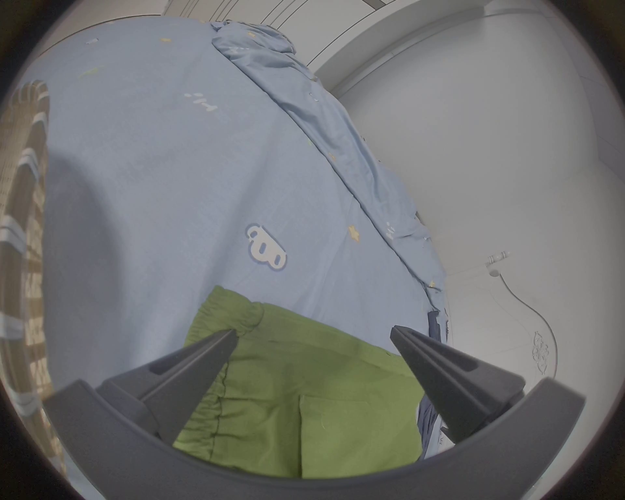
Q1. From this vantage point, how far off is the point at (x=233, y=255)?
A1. 13.7cm

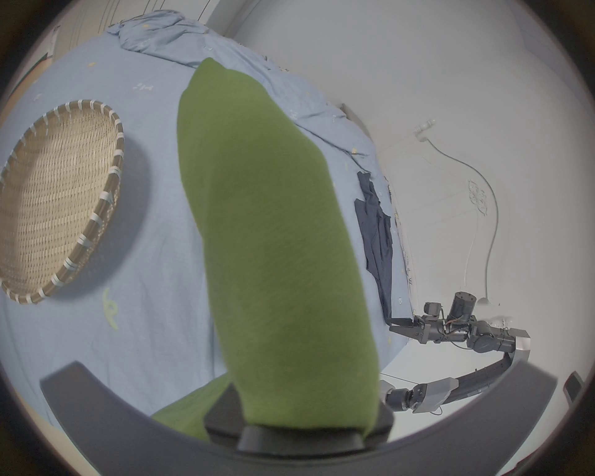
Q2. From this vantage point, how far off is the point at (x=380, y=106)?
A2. 118.7cm

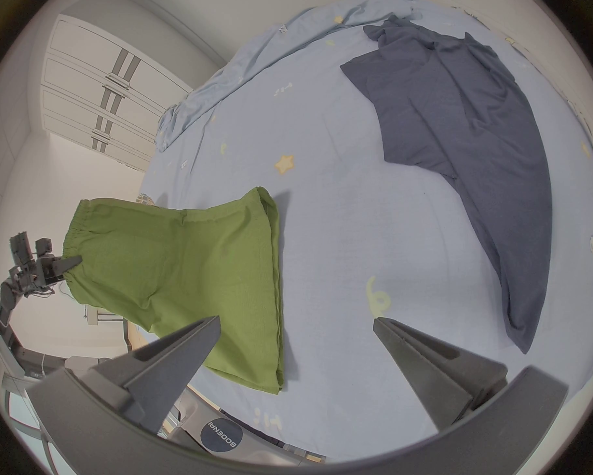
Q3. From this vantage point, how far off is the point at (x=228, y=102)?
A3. 45.4cm

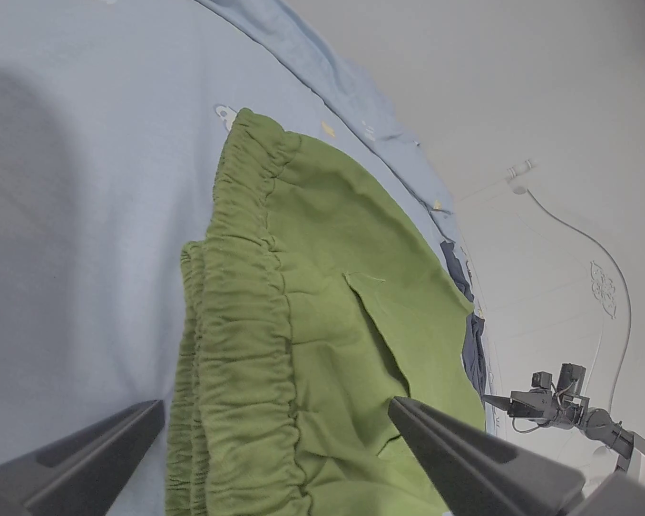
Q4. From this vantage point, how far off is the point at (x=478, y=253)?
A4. 111.3cm

